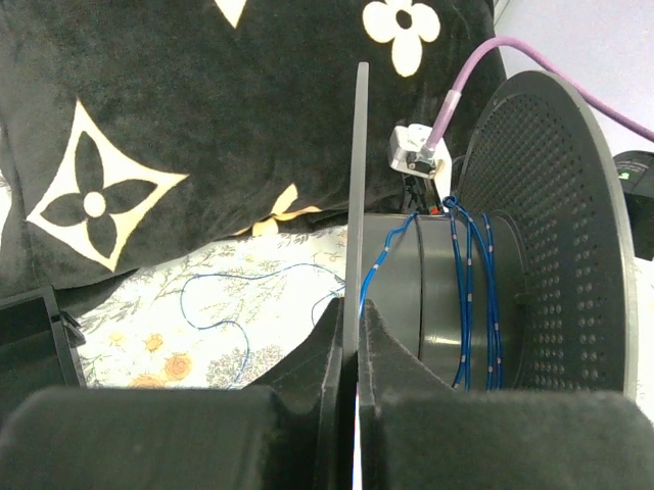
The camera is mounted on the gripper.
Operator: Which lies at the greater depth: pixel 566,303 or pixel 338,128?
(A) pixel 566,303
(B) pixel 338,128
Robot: B
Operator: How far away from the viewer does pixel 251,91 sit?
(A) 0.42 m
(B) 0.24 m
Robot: A
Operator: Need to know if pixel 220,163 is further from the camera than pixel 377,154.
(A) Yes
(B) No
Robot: B
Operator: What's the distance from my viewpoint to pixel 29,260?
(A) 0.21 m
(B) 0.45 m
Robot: B
